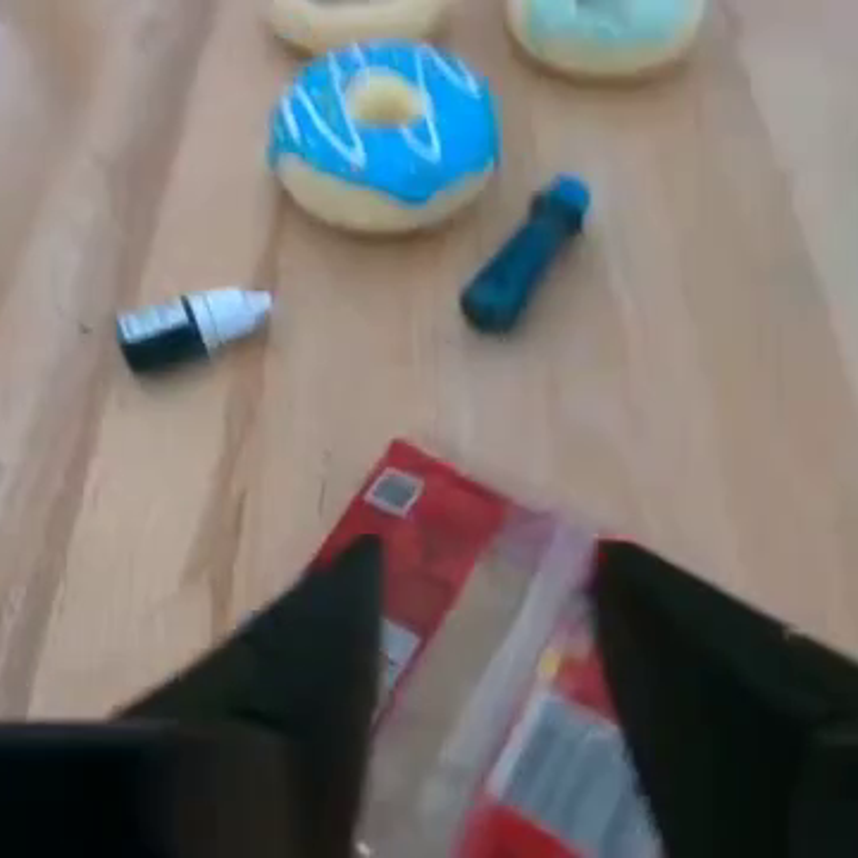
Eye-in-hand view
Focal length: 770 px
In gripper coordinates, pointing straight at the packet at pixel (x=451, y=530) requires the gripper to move down.
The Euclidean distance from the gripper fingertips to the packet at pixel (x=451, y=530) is 0.11 metres.
